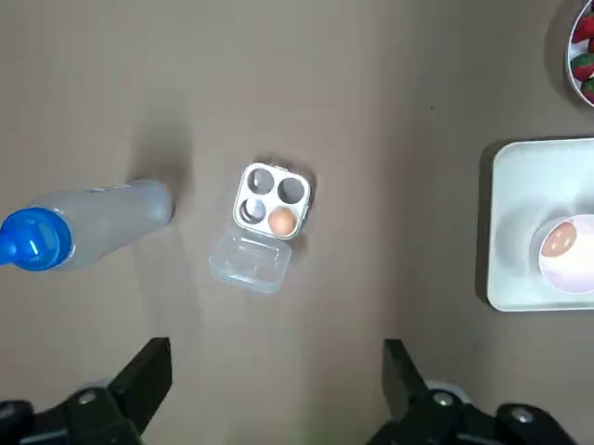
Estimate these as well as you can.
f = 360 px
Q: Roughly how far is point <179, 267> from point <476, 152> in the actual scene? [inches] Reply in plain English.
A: About 19.9 in, straight-line.
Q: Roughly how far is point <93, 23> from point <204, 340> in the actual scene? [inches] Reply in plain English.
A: About 21.0 in, straight-line.
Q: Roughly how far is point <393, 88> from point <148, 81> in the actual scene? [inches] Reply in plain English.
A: About 14.6 in, straight-line.
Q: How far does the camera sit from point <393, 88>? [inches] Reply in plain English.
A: It's about 20.9 in away.
